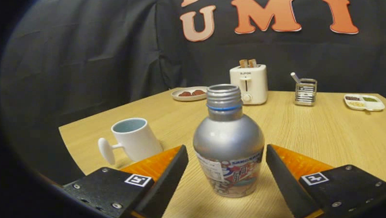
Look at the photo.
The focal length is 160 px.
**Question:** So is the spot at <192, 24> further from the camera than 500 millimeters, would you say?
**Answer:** Yes

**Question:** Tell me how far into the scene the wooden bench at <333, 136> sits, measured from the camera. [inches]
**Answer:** 9 inches.

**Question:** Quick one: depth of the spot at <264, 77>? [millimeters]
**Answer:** Close to 504 millimeters.

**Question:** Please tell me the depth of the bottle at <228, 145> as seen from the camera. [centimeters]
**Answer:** It's roughly 13 centimeters from the lens.

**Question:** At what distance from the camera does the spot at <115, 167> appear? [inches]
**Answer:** Roughly 12 inches from the viewpoint.

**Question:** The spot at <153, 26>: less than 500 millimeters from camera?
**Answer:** No

